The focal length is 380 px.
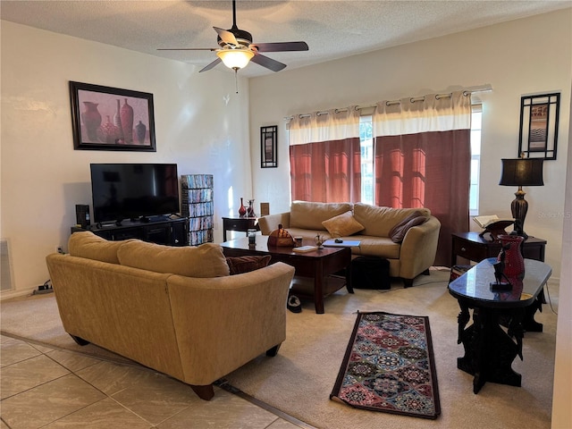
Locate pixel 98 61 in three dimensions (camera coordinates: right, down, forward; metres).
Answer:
(-2.32, -1.90, 4.69)

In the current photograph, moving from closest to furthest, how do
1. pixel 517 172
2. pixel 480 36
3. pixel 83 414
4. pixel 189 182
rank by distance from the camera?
pixel 83 414 < pixel 517 172 < pixel 480 36 < pixel 189 182

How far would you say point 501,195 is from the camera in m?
4.50

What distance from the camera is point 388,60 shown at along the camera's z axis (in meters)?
5.14

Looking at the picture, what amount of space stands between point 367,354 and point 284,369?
2.01ft

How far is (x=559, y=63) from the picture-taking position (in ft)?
13.2

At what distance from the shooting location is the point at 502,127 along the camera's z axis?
4410 millimetres

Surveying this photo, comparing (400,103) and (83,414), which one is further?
(400,103)

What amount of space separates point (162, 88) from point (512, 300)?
197 inches

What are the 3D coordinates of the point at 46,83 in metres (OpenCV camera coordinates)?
(-2.71, -1.48, 4.28)

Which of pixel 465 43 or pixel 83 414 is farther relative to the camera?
pixel 465 43

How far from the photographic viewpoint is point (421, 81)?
194 inches

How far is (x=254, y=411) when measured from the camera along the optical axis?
206 centimetres

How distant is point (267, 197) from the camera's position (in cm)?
664

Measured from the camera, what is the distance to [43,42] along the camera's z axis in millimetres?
4230

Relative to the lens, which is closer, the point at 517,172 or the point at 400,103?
the point at 517,172

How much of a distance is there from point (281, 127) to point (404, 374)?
469 centimetres

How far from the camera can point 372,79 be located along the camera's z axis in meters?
5.31

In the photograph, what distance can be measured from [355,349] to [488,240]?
79.1 inches

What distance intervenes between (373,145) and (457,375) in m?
3.56

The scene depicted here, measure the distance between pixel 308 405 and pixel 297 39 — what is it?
13.4 feet

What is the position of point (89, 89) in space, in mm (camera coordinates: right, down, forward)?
(-2381, -1513, 4605)

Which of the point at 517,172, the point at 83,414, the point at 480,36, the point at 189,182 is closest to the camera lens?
the point at 83,414
